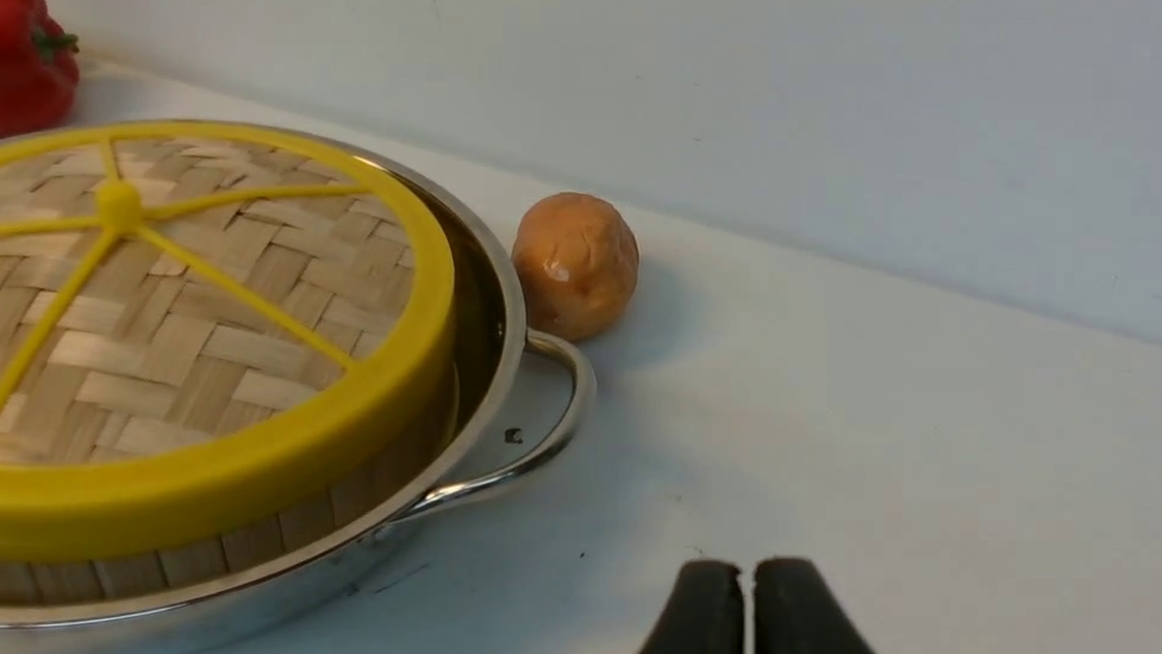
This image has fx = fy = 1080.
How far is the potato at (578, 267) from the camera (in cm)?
53.6
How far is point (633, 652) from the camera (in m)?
0.411
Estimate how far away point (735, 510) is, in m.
0.470
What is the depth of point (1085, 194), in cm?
56.6
